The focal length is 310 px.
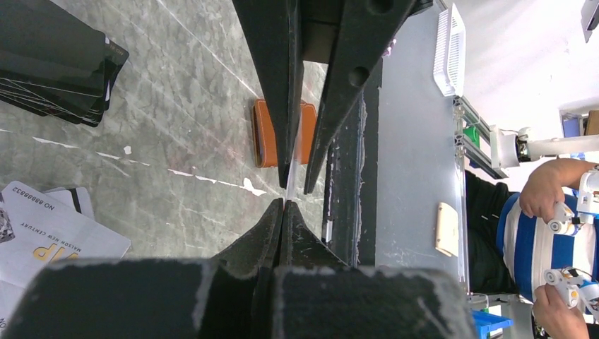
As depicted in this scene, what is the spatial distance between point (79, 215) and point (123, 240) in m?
0.035

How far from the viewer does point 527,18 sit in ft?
3.776

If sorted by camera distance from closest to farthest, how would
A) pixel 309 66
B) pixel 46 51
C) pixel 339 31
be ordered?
pixel 339 31 → pixel 46 51 → pixel 309 66

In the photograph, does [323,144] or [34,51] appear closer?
[323,144]

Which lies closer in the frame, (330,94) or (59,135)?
(330,94)

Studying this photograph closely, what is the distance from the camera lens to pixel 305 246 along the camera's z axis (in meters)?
0.089

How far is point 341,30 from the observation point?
0.353ft

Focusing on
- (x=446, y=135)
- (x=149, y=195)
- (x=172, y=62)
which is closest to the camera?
(x=149, y=195)

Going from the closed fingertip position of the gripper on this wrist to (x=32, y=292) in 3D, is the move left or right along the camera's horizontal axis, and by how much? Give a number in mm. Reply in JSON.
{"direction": "left", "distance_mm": 22}

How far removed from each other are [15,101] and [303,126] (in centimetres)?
27.4

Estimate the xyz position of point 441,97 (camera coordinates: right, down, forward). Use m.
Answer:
(0.374, -0.195, 0.798)

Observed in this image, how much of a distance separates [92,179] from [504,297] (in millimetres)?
1151

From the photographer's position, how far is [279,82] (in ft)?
0.428

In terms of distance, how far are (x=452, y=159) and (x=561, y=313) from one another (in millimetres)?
470

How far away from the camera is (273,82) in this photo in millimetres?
131

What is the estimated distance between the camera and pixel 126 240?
23.7cm

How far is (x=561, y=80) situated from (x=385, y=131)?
169.3cm

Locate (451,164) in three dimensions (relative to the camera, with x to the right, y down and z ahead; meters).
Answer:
(0.398, -0.017, 0.793)

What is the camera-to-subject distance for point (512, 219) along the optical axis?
99.6 cm

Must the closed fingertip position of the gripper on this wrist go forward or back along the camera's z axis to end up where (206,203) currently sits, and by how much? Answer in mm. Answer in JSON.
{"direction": "forward", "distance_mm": 156}

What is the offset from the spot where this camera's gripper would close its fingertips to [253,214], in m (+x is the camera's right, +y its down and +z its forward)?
(-0.045, 0.031, 0.194)

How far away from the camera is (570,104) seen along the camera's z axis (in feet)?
6.241

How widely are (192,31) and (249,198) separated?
0.186 m

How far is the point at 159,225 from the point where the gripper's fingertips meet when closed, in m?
0.173

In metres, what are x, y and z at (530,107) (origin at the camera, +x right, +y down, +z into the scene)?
(1.475, -0.405, 1.916)

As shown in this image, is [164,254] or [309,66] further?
[309,66]

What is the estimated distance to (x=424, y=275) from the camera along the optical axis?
0.033 m
